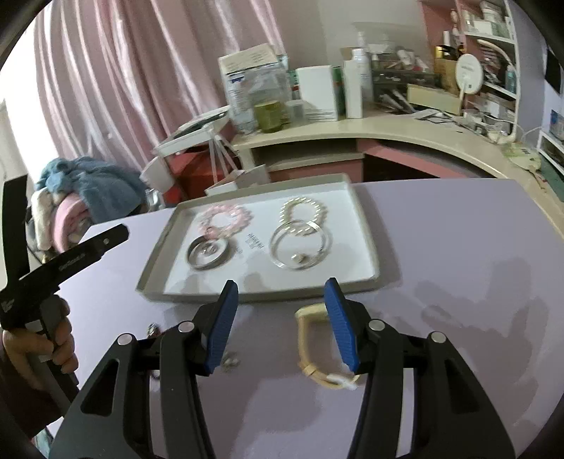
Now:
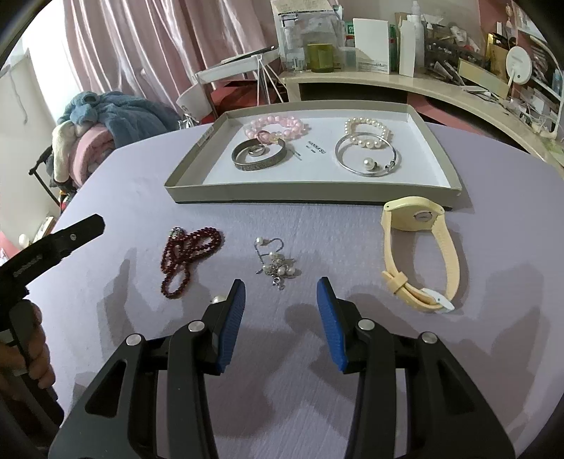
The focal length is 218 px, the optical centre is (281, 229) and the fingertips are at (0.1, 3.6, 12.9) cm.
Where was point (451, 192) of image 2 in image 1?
[367, 282]
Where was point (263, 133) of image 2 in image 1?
[211, 229]
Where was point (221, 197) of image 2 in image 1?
[182, 299]
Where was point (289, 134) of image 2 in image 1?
[232, 228]
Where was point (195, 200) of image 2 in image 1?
[163, 299]
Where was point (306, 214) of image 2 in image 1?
[245, 314]
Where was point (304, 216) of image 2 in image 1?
[244, 316]
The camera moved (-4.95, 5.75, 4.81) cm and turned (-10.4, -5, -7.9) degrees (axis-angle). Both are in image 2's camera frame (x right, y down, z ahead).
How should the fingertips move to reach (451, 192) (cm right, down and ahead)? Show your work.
In image 1: (367, 282)
Lens distortion: too large to triangulate
Depth by eye ≈ 13.9 cm
Right of the camera ≈ 14.2 cm
Down from the camera ≈ -3.1 cm
From the fingertips = (right, down, depth) - fingertips = (14.2, -3.1, 13.9) - (0.1, 3.6, 12.9) = (14.1, -6.7, 1.0) cm
Between the fingers? no
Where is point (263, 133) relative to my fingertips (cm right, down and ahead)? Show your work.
In image 1: (211, 229)
Lens distortion: too large to triangulate
Depth by eye ≈ 27.2 cm
Right of the camera ≈ -2.4 cm
Down from the camera ≈ -12.8 cm
From the fingertips = (right, down, depth) - fingertips = (-2.4, -12.8, 27.2) - (0.1, 3.6, 12.9) = (-2.5, -16.4, 14.3) cm
Between the fingers? no
